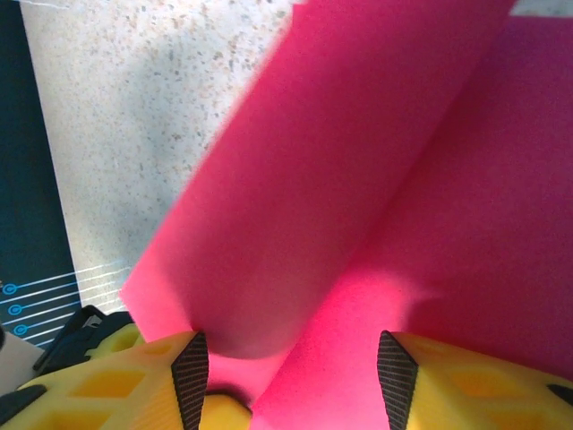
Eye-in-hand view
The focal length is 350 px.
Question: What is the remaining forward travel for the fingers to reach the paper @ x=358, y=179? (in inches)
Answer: 0.3 inches

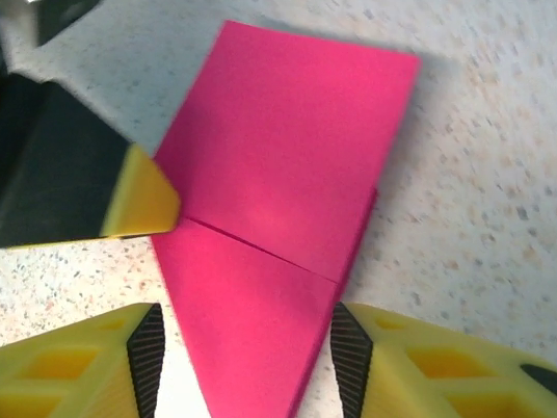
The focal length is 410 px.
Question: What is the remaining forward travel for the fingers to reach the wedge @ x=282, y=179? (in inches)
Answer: 3.4 inches

